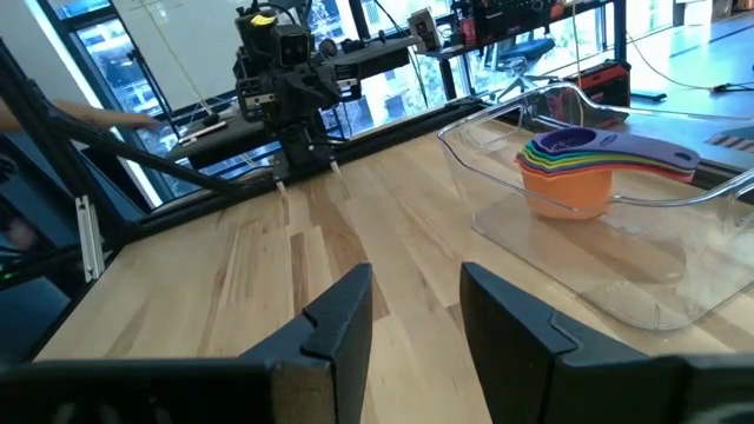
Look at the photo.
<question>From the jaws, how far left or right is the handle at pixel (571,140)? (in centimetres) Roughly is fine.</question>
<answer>From here, 17 cm right.</answer>
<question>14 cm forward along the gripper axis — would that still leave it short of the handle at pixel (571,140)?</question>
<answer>Yep</answer>
